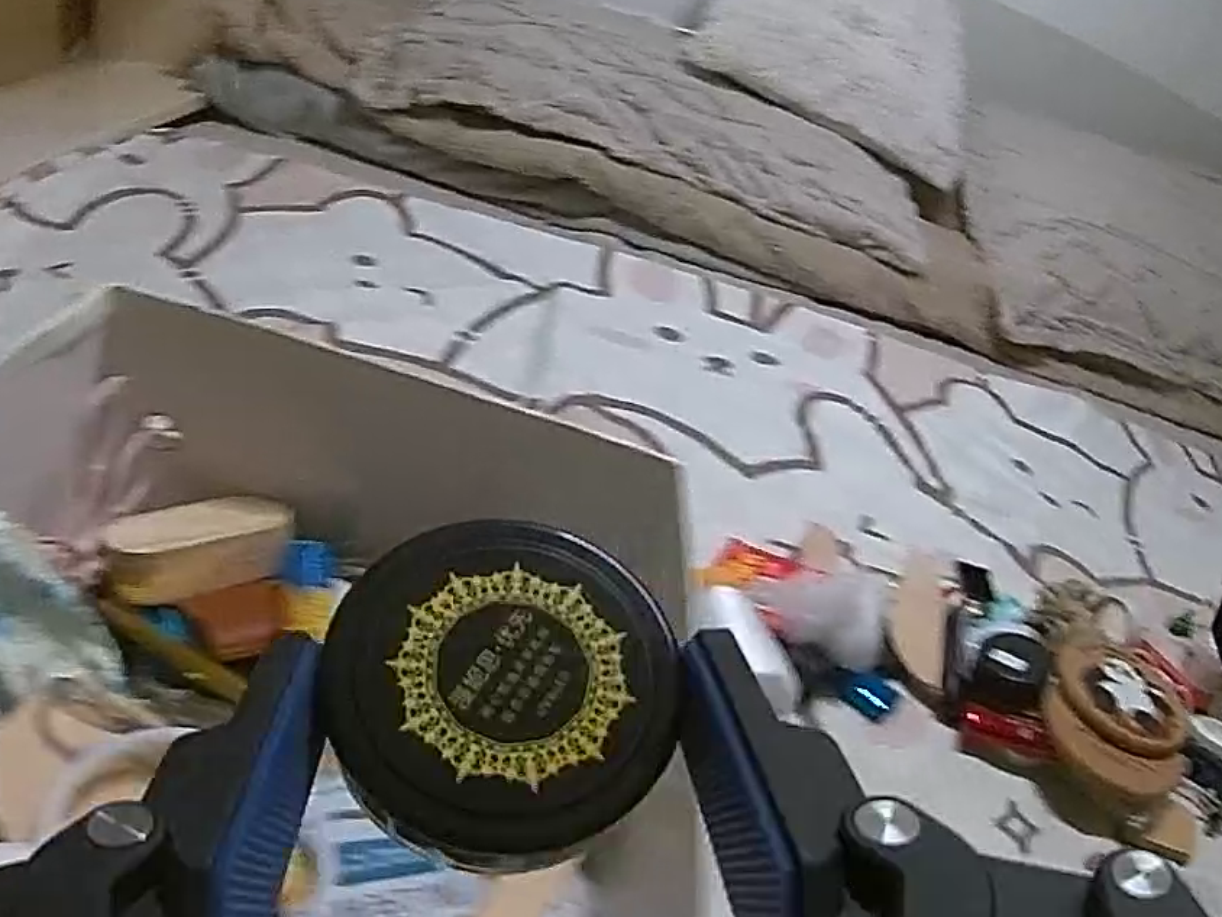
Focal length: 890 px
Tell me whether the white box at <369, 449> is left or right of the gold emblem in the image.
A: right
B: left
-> B
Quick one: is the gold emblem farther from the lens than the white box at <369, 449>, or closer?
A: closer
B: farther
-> A
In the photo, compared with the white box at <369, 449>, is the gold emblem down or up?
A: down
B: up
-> A
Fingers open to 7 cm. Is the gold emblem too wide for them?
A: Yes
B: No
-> B
